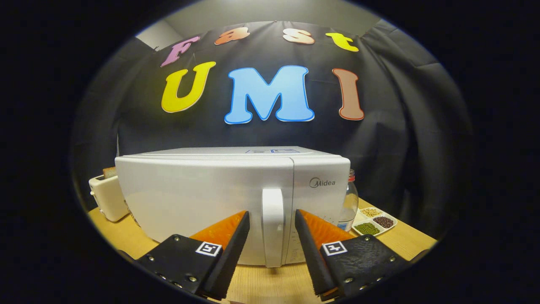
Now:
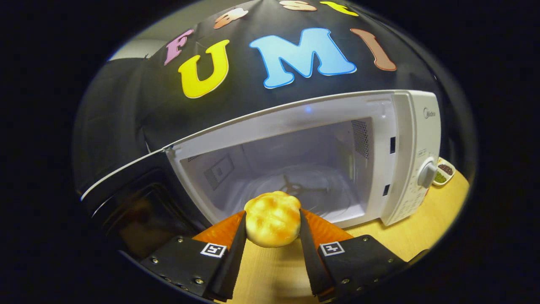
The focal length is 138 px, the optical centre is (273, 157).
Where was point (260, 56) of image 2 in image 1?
[232, 89]
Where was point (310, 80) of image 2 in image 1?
[265, 123]
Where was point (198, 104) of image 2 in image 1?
[170, 117]
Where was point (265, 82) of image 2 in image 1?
[226, 116]
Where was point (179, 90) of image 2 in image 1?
[159, 98]
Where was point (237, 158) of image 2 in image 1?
hidden
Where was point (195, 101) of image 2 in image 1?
[167, 114]
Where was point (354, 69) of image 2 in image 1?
[312, 117]
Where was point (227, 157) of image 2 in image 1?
hidden
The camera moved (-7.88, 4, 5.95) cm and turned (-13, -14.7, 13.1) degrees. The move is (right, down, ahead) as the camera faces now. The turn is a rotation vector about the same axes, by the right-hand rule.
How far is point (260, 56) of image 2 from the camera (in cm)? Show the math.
Match in image 1: (232, 89)
Lens distortion: too large to triangulate
Estimated depth: about 37.5 cm
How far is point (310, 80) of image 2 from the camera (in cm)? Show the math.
Match in image 1: (265, 123)
Lens distortion: too large to triangulate
Estimated depth: about 38.2 cm
